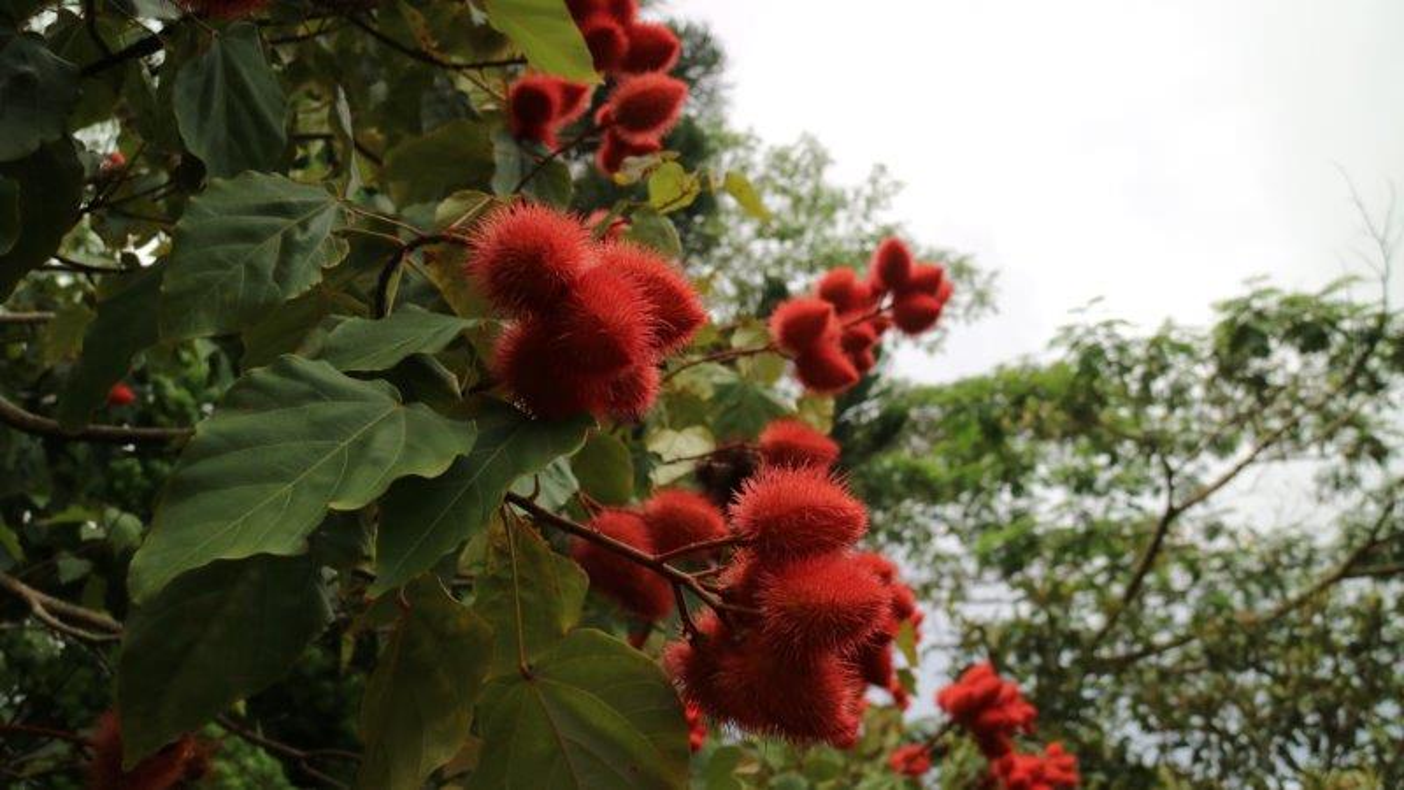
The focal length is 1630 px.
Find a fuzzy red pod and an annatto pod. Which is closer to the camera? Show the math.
Fuzzy red pod: pixel (797, 513), depth ≈ 50.8 cm
Annatto pod: pixel (623, 569), depth ≈ 64.3 cm
Depths: 50.8 < 64.3
Closer: fuzzy red pod
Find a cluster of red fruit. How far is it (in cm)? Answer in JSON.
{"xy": [580, 313], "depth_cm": 48.9}
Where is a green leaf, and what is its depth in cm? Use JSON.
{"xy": [286, 466], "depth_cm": 44.0}
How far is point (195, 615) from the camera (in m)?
0.469
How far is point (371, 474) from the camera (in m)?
0.437
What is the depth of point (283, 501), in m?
0.431
